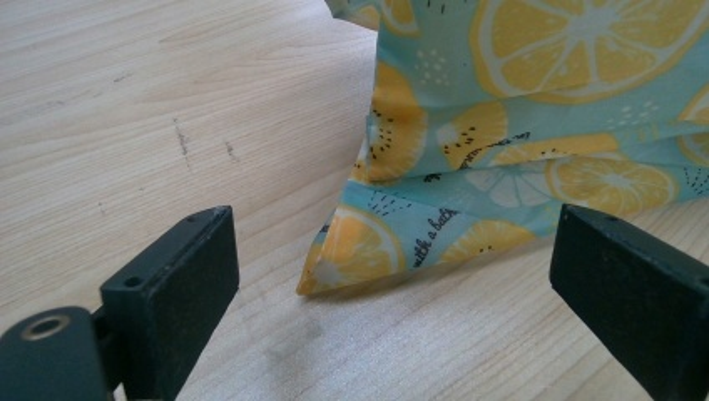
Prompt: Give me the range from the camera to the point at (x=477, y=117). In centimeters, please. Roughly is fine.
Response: 14 cm

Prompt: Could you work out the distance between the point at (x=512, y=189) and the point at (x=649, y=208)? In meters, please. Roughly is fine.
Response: 0.06 m

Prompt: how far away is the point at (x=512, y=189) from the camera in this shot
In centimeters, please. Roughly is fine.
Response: 15 cm

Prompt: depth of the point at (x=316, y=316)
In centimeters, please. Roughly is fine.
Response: 14 cm

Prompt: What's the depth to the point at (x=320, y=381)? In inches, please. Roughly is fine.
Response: 5 in

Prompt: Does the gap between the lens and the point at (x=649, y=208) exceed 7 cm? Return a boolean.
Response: True

